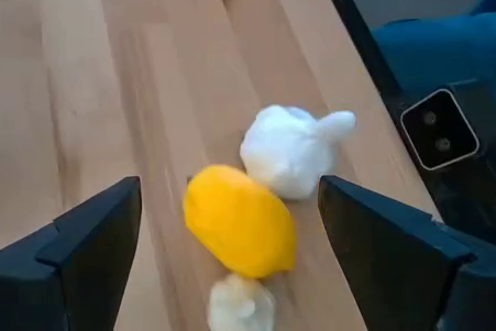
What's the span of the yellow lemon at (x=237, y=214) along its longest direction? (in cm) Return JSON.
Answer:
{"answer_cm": 6.8}
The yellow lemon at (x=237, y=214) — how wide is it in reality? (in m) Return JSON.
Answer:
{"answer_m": 0.043}
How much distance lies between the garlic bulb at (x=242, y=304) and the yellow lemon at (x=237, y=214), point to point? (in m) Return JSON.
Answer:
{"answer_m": 0.046}
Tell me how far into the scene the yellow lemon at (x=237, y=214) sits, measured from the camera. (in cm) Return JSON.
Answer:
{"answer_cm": 17.6}
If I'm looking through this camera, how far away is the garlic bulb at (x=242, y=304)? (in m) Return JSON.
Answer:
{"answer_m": 0.179}
